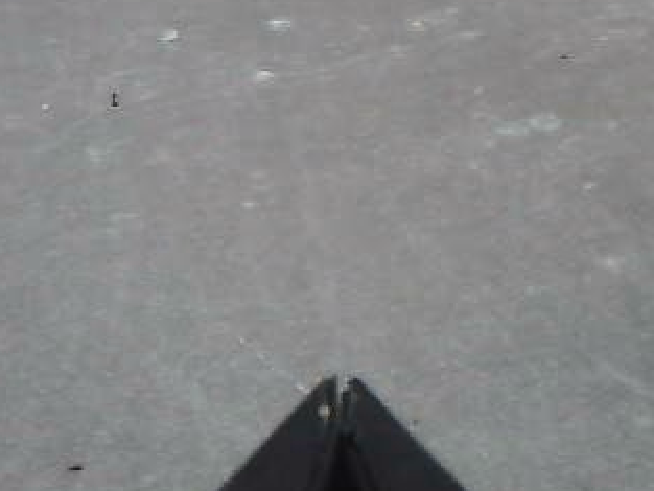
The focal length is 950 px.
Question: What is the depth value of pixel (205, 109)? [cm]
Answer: 46.2 cm

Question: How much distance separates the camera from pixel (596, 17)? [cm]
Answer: 53.5 cm

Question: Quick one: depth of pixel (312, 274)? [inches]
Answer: 13.7 in

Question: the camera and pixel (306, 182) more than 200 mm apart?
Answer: yes

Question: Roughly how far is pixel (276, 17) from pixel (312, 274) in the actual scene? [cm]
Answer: 25.4 cm

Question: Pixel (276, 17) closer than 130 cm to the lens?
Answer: yes

